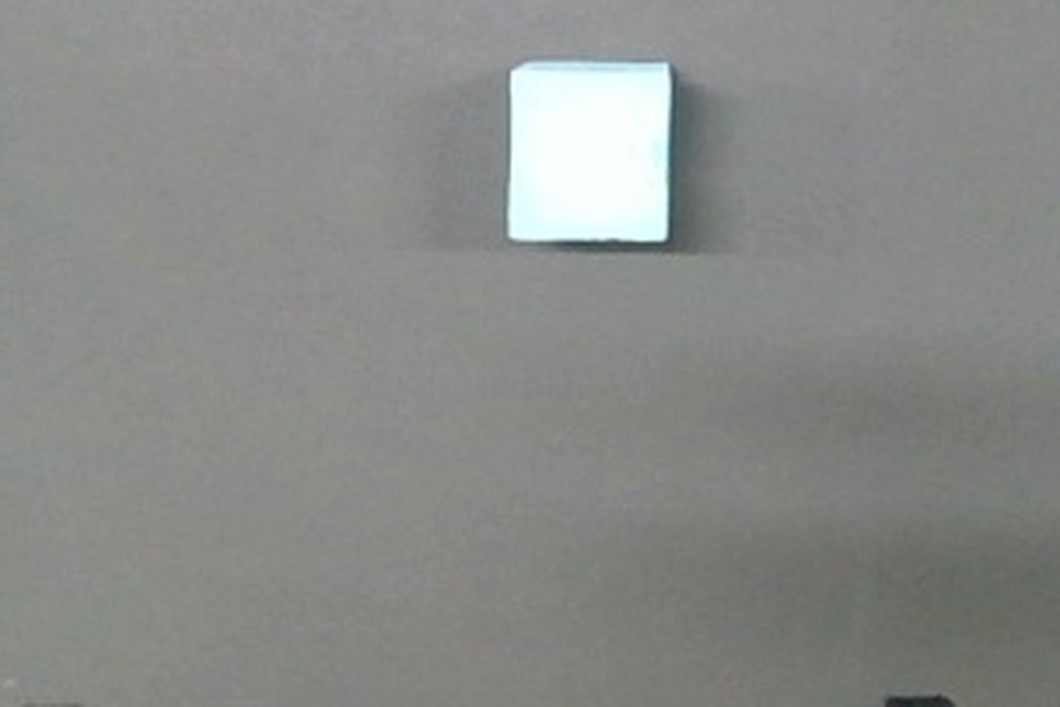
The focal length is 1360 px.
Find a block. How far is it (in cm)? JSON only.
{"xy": [592, 124], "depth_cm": 51.3}
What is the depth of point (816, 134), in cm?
54.0
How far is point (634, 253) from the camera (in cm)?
55.5
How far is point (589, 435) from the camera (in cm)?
56.9
